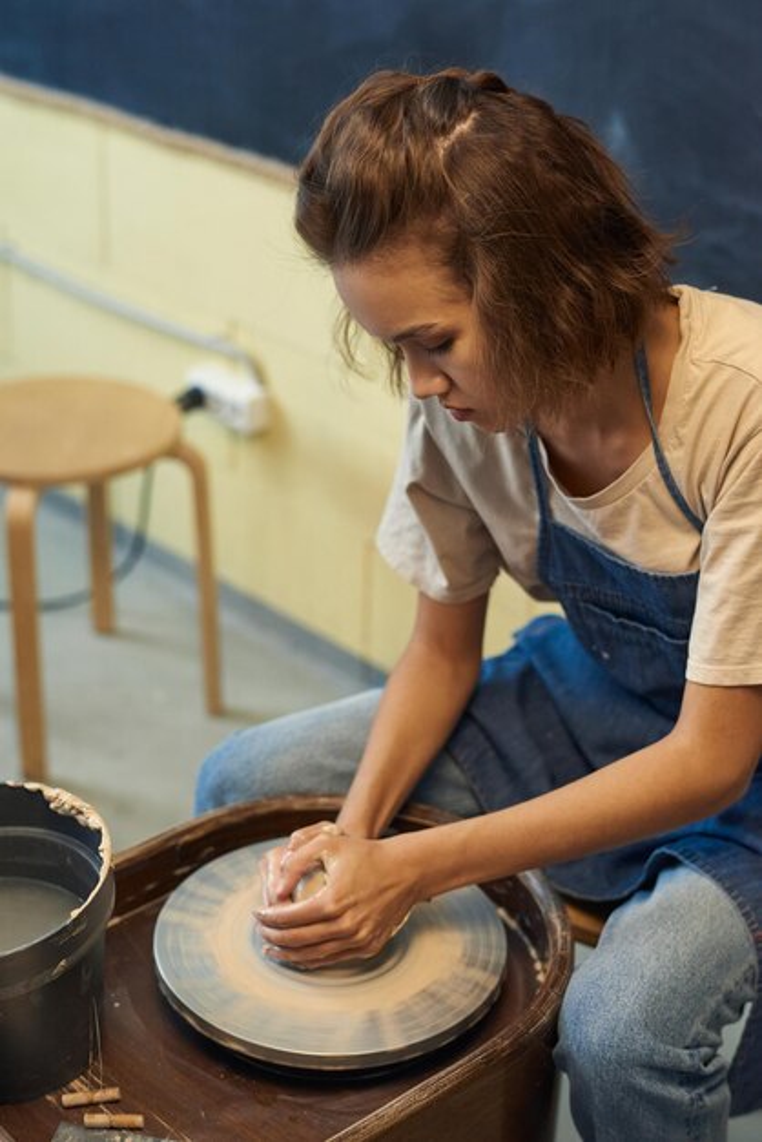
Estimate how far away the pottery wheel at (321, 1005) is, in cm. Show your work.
Edge pixels: (154, 925), (493, 1003)
True span ≈ 30.0 cm
Span in the image = √((493 − 154)² + (1003 − 925)²) = 348 px
Focal length ≈ 1550 px
Depth = focal length × true span / span in the image = 1550 × 30.0 / 348 = 133.6 cm
